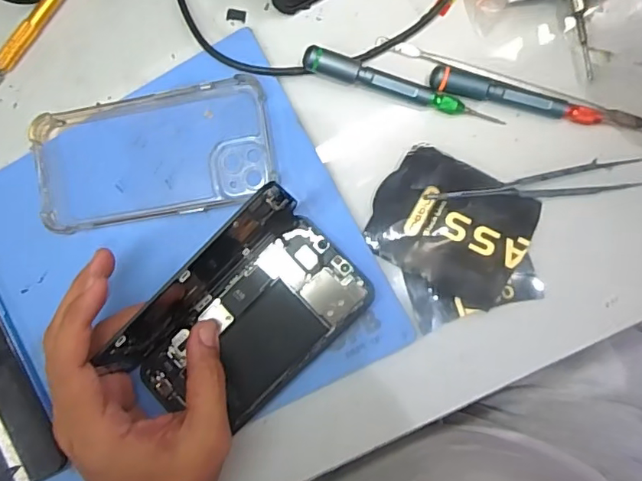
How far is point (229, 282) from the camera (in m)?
0.266
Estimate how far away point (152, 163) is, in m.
0.331
